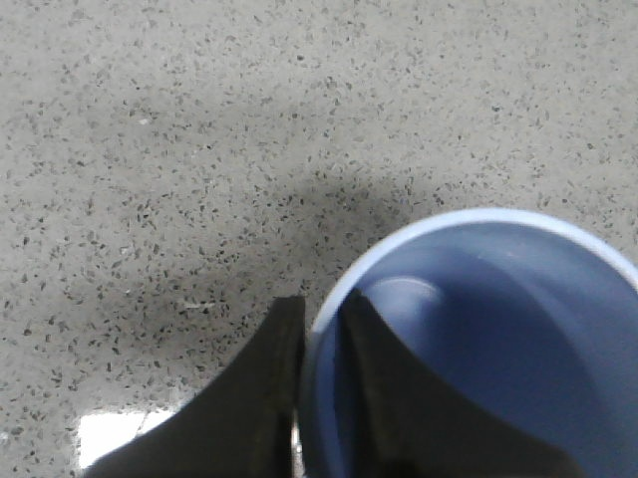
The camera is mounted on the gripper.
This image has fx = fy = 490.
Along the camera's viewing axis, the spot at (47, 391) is 18 centimetres out.
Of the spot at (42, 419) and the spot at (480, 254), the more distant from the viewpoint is the spot at (42, 419).
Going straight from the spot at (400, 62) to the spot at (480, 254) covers 11 centimetres.
